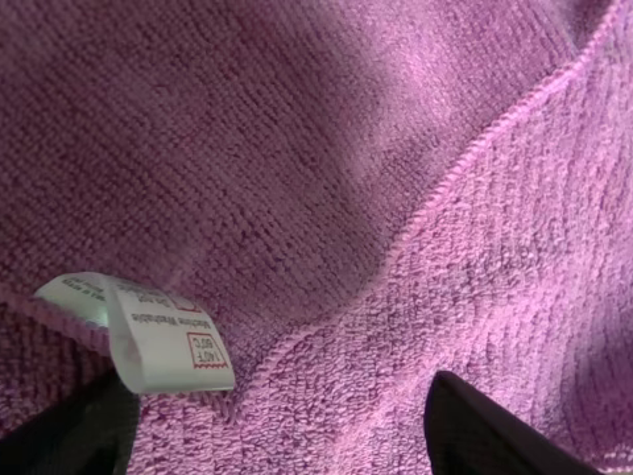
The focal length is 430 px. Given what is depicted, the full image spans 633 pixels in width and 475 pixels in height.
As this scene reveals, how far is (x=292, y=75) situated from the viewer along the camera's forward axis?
100 mm

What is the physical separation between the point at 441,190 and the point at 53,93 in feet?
0.332

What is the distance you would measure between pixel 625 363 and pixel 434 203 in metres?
0.115

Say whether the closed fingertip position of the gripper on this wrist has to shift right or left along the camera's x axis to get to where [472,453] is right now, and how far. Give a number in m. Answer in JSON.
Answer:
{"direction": "right", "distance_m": 0.036}

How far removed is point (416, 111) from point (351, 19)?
30 millimetres

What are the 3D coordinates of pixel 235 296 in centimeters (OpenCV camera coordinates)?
(-2.0, 1.4, 10.1)

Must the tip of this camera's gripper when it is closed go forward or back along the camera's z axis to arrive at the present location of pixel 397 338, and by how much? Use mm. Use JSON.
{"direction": "forward", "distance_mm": 33}

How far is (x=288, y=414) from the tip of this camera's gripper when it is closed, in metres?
0.021

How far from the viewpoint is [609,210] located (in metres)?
0.172

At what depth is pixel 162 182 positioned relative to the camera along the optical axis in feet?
0.285

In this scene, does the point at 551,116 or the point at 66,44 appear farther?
the point at 551,116

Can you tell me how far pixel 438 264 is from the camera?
0.443 ft

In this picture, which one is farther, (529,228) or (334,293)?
(529,228)

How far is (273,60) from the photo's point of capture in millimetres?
97

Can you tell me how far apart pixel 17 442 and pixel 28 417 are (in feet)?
0.107

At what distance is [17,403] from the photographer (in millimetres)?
82

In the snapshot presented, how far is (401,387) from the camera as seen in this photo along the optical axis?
0.131 meters

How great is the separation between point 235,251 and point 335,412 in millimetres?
55

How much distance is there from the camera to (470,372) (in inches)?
5.78

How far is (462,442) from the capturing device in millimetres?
80

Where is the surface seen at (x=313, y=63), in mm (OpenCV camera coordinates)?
(-1, -41, 101)

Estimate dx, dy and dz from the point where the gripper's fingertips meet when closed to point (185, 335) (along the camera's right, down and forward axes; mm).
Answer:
(-17, -14, -10)

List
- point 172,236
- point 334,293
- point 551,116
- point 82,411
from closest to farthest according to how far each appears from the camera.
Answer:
point 82,411 → point 172,236 → point 334,293 → point 551,116

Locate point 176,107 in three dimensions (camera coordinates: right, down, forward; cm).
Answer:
(-3.0, -2.7, 8.7)

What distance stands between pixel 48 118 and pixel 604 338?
20.4 cm

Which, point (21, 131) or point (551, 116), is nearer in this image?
point (21, 131)

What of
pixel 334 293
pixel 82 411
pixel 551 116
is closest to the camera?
pixel 82 411
